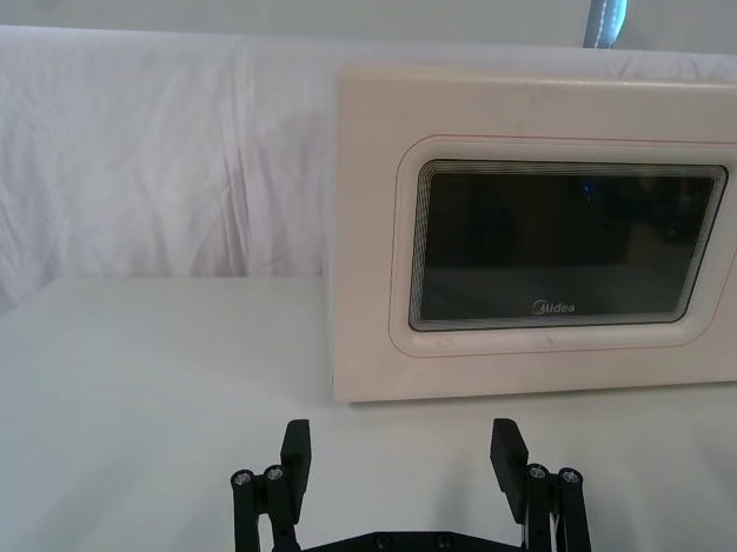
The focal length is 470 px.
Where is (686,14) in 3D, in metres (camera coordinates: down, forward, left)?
(-0.489, 0.857, -0.595)

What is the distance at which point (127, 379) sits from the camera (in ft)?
1.33

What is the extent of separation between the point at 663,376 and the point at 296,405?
30.9 cm

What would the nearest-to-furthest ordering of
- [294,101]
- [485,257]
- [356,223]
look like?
1. [356,223]
2. [485,257]
3. [294,101]

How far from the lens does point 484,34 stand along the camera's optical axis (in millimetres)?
843

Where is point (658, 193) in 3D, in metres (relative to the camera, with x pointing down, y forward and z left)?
(-0.059, 0.326, -0.206)

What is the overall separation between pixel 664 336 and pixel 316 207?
1.505 feet

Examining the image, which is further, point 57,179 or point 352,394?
point 57,179

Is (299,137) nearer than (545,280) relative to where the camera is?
No

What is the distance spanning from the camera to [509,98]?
0.28m

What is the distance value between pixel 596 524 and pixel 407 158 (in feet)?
0.81

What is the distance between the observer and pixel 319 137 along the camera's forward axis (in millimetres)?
638

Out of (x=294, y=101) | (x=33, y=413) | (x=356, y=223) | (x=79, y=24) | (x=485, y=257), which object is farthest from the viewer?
(x=79, y=24)

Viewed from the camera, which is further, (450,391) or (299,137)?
(299,137)

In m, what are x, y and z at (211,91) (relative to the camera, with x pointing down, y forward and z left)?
(-0.241, 0.607, 0.205)

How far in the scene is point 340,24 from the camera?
2.684ft

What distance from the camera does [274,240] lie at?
685 millimetres

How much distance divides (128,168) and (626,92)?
23.47 inches

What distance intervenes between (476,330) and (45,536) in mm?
299

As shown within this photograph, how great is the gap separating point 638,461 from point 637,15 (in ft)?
2.85

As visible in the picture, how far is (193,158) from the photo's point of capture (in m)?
0.63

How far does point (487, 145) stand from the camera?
11.46 inches

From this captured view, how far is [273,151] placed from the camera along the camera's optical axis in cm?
64.0
